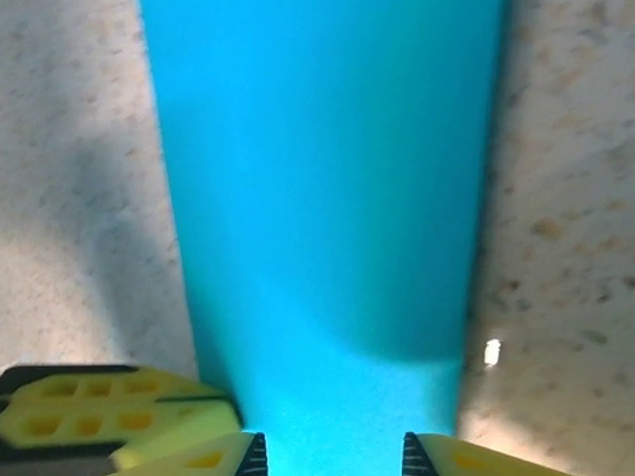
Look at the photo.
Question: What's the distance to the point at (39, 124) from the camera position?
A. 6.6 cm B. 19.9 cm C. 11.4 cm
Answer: B. 19.9 cm

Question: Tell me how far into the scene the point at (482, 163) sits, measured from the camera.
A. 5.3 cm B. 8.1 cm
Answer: B. 8.1 cm

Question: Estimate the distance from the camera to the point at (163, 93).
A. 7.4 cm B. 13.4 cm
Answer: B. 13.4 cm

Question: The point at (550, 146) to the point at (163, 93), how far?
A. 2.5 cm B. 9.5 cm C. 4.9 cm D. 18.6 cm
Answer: B. 9.5 cm

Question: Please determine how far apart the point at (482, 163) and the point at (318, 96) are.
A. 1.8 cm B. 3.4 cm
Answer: B. 3.4 cm

